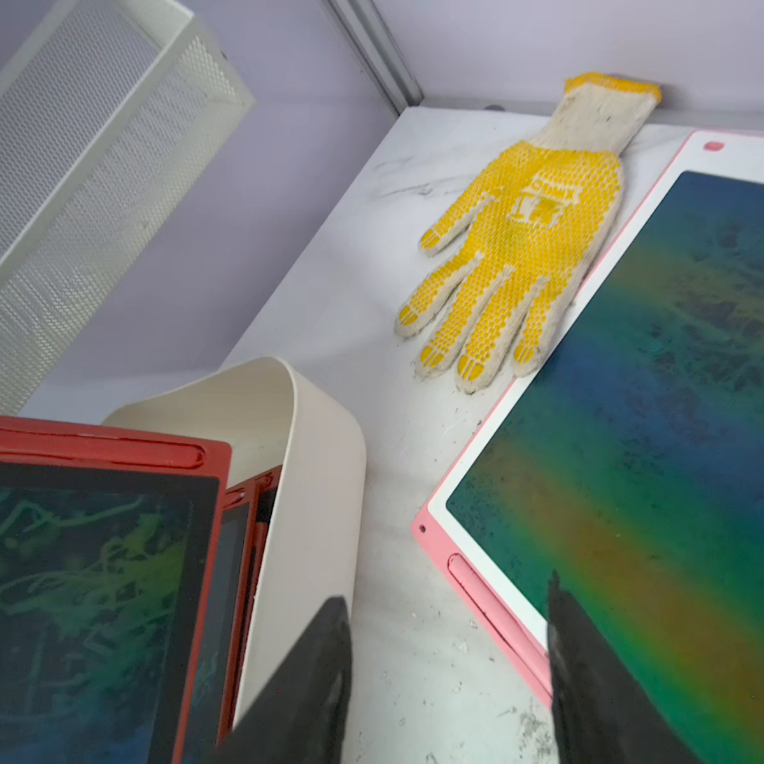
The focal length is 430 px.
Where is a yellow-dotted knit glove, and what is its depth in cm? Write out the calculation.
Location: (541, 202)
Edges: (449, 365), (595, 74)
Apparent size = sqrt((595 - 449)^2 + (365 - 74)^2) = 326 px
True size: about 22.4 cm
Depth = focal length * true size / apparent size = 430 * 22.4 / 326 = 29.5 cm
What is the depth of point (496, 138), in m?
0.37
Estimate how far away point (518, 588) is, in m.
0.21
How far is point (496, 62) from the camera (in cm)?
39.2
